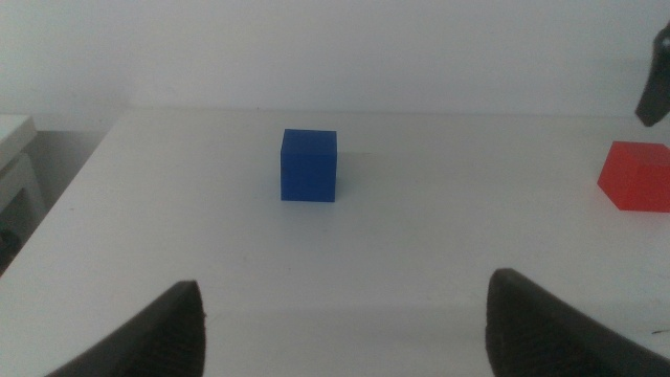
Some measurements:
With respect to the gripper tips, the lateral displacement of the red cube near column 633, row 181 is 27.1 cm to the right.
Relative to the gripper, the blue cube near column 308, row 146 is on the left.
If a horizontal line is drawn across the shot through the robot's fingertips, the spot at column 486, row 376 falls below it.
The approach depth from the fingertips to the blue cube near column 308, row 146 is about 30.8 cm.
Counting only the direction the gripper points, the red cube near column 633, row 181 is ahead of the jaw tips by 31.0 cm.
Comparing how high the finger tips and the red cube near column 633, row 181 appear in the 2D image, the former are lower.
